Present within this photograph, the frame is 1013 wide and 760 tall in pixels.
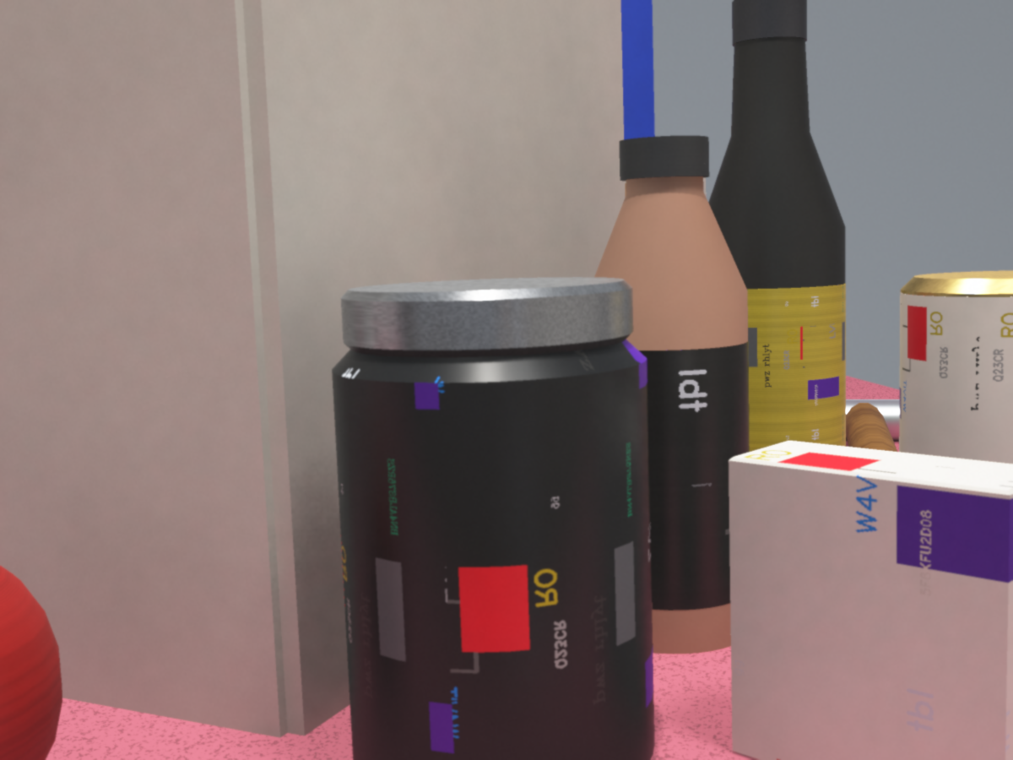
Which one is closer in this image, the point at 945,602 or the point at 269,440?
the point at 945,602

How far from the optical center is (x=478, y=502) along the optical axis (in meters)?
0.263

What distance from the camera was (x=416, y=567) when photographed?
26.9 cm

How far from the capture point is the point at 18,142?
0.347 m

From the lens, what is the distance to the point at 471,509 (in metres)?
0.263

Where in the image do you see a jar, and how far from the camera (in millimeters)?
(495, 521), 263 millimeters

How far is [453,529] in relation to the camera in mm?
264

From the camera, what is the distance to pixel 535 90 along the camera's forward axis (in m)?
0.471

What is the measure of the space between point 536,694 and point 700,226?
0.577 ft

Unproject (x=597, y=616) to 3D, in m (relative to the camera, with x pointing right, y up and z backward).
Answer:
(0.021, -0.055, -0.274)

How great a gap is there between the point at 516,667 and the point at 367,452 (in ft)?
0.198

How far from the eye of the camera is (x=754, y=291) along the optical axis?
464 millimetres

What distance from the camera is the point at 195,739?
33.4 cm

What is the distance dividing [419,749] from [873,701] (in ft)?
0.360

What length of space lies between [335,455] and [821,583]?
0.469ft

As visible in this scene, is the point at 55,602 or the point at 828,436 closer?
the point at 55,602

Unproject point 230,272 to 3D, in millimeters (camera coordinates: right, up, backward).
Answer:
(-76, 29, -320)

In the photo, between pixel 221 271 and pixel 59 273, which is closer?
pixel 221 271
